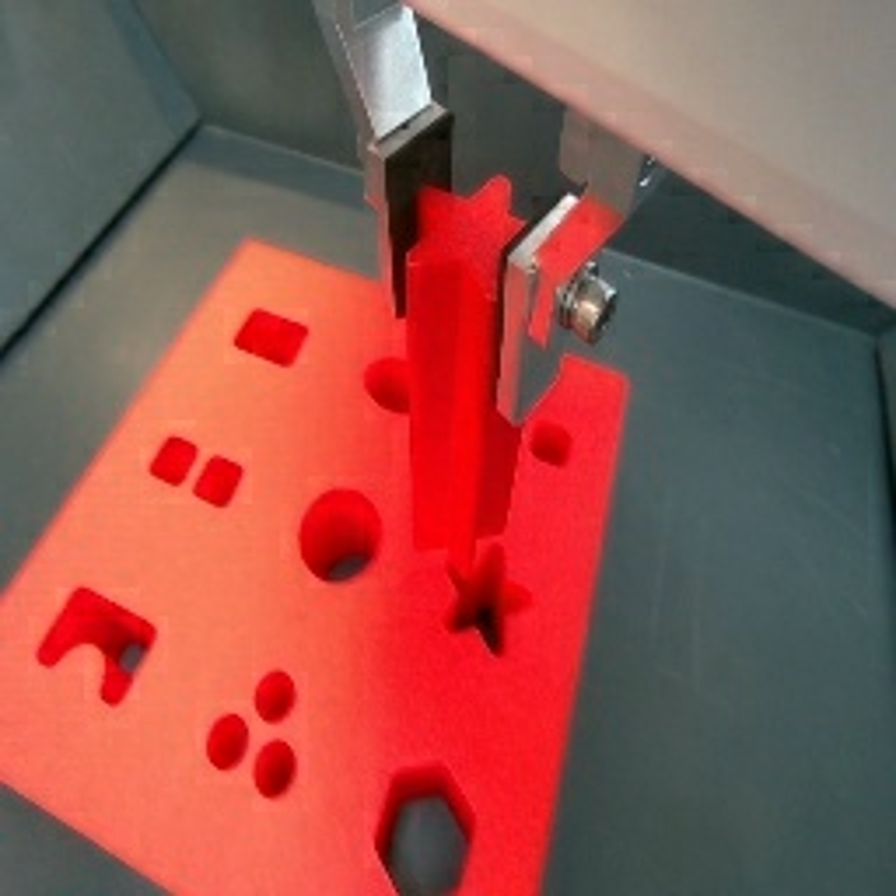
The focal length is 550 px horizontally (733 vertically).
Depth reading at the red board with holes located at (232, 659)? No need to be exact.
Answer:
215 millimetres
